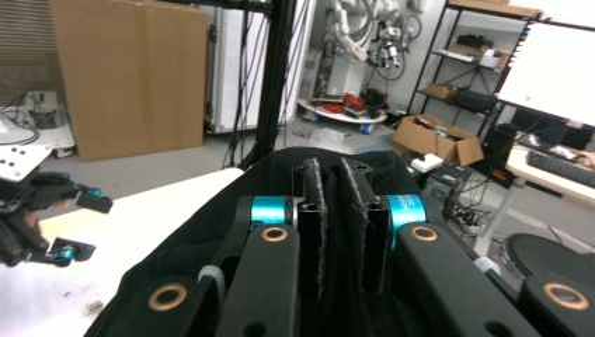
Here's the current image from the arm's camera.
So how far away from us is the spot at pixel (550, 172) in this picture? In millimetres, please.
1170 millimetres
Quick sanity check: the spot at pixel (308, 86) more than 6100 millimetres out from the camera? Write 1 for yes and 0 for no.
0
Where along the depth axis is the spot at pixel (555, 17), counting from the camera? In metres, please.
2.269 metres
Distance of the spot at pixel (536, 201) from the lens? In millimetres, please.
1529 millimetres
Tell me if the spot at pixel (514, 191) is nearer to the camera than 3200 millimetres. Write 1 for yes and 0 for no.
1
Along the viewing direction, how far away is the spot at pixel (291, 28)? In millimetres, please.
1290 millimetres
